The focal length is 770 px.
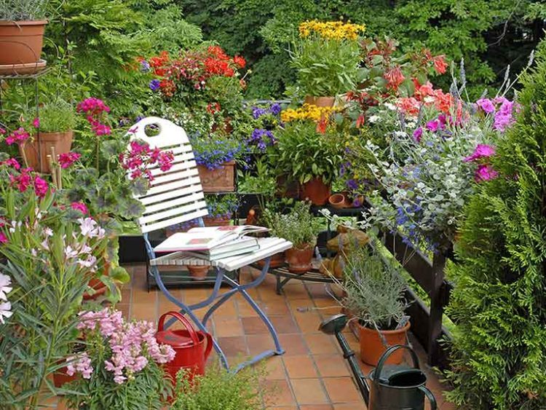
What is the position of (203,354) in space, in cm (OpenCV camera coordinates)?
(-29, 62, 320)

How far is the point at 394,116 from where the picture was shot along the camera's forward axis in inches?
167

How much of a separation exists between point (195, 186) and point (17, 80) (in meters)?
1.07

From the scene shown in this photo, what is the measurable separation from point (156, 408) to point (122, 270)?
658 millimetres

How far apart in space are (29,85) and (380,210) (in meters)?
1.93

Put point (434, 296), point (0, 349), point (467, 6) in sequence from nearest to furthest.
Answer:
point (0, 349) → point (434, 296) → point (467, 6)

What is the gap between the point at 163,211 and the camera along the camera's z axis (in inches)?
174

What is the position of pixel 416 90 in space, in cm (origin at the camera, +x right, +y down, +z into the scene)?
(86, -69, 467)

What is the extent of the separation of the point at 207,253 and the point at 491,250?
1468 mm

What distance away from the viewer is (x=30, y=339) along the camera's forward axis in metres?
2.38

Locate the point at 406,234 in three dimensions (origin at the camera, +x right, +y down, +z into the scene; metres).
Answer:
(0.61, 0.13, 3.52)

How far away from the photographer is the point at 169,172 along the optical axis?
4148 millimetres

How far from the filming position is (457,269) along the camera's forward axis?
253 centimetres

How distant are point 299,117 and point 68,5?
1.48 metres

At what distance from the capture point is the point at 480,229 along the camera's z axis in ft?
7.79

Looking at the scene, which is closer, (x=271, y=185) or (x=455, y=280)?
(x=455, y=280)

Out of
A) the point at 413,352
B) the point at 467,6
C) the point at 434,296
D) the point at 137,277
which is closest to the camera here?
the point at 413,352

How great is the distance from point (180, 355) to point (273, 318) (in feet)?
3.77

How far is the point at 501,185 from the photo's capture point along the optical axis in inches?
93.0

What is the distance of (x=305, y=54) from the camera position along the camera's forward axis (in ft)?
17.4

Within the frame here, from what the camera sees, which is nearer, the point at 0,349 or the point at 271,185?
the point at 0,349

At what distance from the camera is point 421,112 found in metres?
3.76

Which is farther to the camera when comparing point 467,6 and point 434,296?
point 467,6
